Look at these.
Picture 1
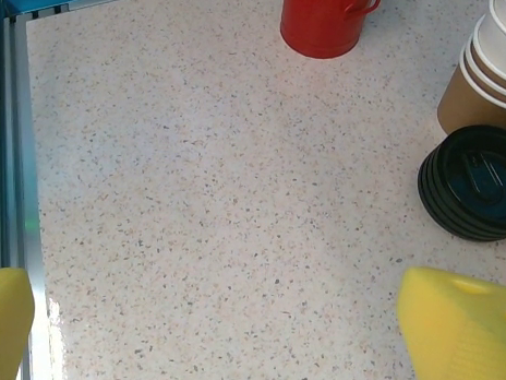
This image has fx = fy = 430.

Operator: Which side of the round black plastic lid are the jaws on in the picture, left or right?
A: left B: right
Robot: A
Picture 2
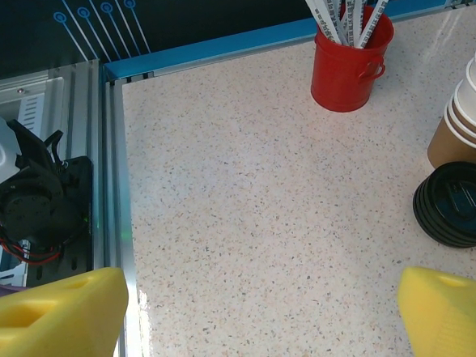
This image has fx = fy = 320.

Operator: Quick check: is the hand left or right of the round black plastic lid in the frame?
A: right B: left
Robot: B
